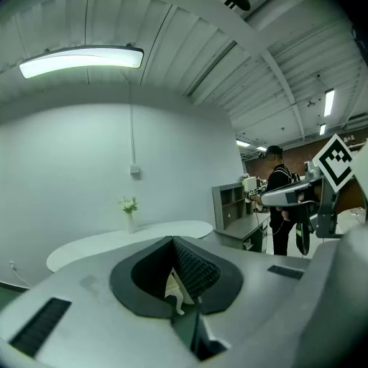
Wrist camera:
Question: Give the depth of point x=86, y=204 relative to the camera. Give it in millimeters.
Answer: 716

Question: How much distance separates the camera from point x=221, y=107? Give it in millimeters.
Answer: 1882

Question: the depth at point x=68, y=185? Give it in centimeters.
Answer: 63.9

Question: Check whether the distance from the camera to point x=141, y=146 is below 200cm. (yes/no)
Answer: Yes

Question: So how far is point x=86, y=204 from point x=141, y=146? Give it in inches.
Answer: 30.3

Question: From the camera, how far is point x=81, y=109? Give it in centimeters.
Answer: 69.3

